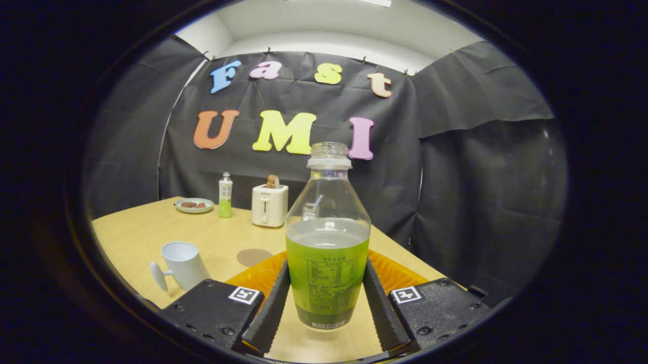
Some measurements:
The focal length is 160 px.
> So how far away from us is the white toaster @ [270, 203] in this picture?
The camera is 592 mm from the white toaster @ [270, 203].
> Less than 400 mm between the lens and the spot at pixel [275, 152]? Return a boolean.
False
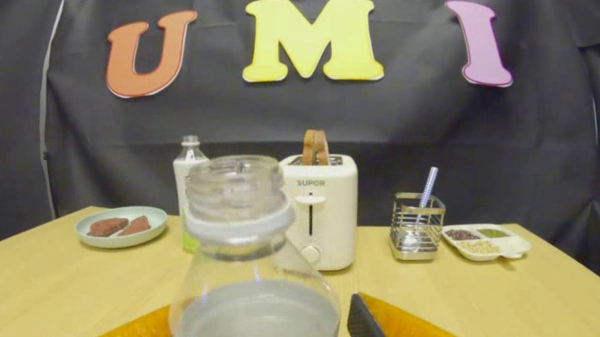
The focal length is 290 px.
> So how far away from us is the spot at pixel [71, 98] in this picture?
The camera is 745 mm from the spot at pixel [71, 98].
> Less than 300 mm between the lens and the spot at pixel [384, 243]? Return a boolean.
False
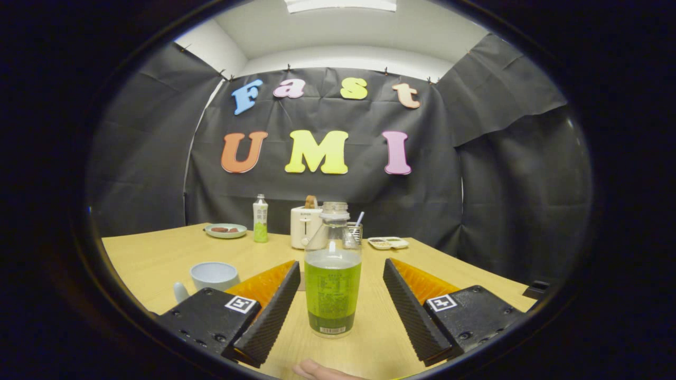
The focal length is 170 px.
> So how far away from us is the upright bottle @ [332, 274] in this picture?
The camera is 143 mm from the upright bottle @ [332, 274].
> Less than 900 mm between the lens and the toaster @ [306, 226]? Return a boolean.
True
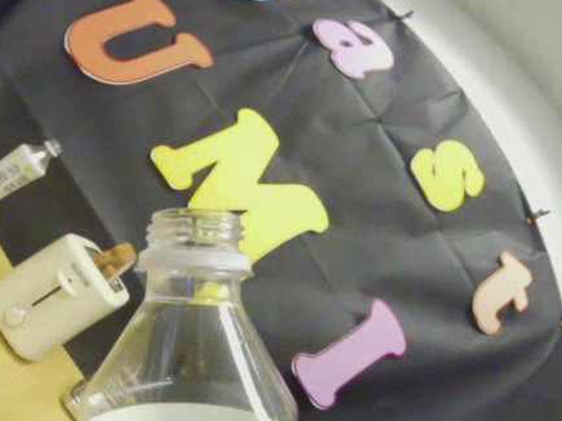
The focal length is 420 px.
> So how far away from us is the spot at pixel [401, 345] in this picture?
The camera is 944 mm from the spot at pixel [401, 345].
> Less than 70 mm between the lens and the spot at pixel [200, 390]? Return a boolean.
False
